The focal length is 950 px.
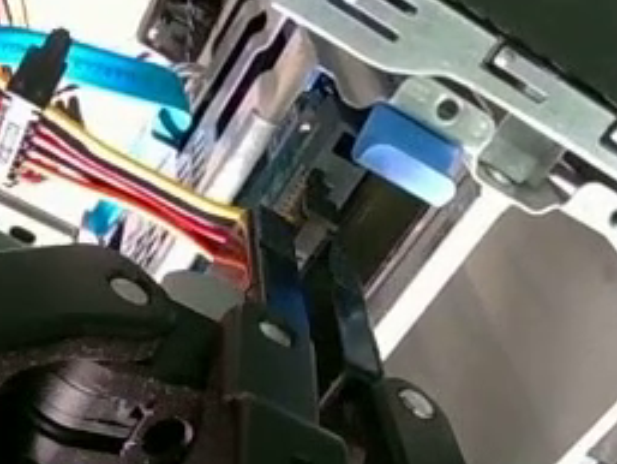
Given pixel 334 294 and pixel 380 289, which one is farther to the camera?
pixel 380 289

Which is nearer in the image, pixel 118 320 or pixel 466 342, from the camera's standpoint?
pixel 118 320

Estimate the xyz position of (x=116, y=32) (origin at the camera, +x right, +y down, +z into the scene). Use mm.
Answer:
(-59, -60, 293)

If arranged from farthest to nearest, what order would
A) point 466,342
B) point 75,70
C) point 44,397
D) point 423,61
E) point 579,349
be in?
1. point 466,342
2. point 579,349
3. point 75,70
4. point 423,61
5. point 44,397

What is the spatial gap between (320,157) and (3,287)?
0.073 m

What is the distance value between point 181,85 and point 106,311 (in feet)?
0.351

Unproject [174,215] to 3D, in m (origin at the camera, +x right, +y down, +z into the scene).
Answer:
(-0.023, -0.003, 0.162)

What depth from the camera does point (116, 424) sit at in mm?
108

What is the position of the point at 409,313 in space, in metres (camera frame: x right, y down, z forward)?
(0.018, 0.015, 0.171)

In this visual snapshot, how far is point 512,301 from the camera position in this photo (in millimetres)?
258

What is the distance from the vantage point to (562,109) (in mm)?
142

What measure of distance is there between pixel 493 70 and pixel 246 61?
76mm

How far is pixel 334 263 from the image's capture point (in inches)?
6.13

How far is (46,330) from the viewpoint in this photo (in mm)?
96

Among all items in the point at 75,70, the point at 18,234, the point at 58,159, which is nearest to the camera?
the point at 58,159

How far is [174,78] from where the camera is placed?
20.1 cm

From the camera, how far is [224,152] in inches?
6.59

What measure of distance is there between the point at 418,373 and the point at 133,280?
0.608 ft

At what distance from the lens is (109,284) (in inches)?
4.30

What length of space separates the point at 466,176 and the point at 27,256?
8.3 cm

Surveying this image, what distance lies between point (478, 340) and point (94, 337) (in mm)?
179

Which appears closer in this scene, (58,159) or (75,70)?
(58,159)

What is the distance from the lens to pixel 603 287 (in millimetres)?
221
